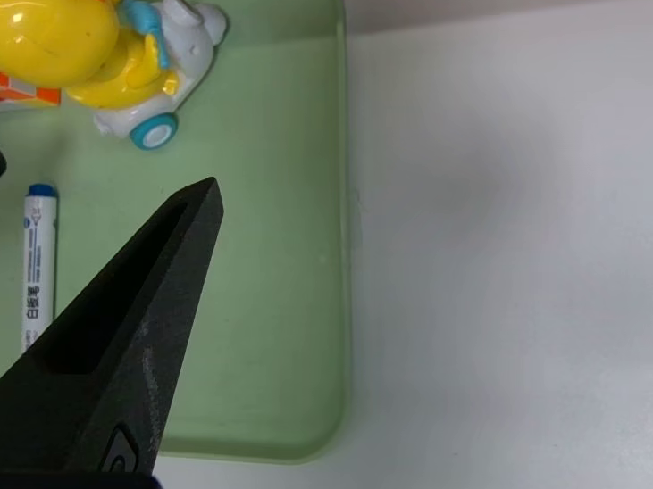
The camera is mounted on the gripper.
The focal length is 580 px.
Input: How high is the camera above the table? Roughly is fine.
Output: 292 mm
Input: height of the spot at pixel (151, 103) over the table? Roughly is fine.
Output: 31 mm
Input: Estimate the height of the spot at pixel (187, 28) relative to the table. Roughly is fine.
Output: 39 mm
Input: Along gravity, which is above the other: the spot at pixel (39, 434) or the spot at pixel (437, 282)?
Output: the spot at pixel (39, 434)
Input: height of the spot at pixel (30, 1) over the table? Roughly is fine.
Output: 115 mm
